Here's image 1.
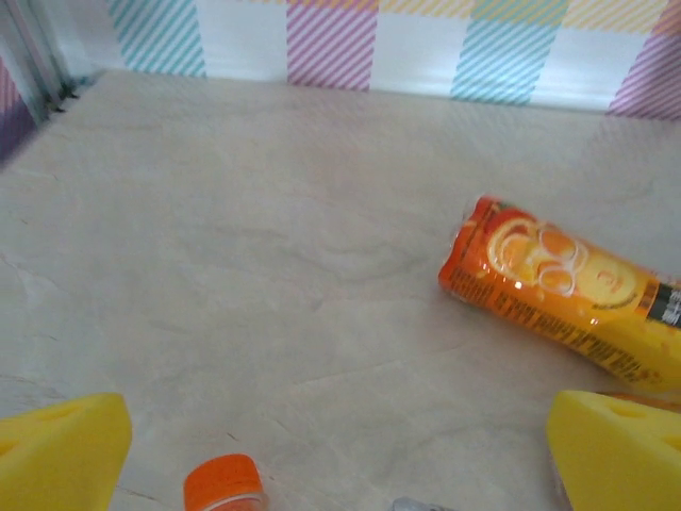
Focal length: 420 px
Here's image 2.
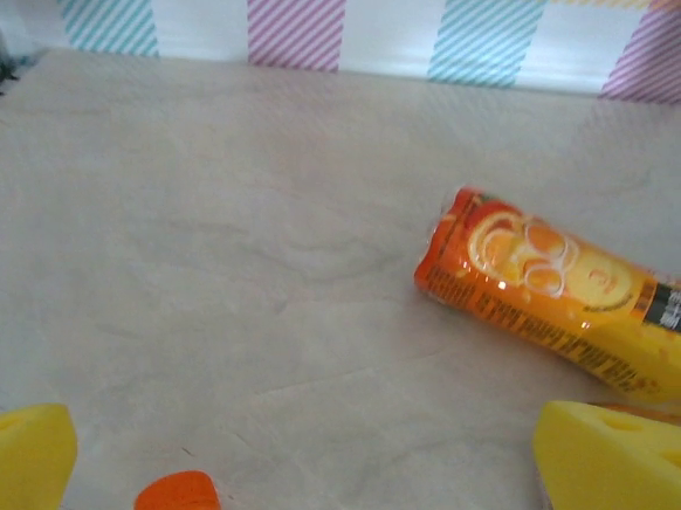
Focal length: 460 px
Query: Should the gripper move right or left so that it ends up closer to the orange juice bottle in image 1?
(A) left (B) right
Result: B
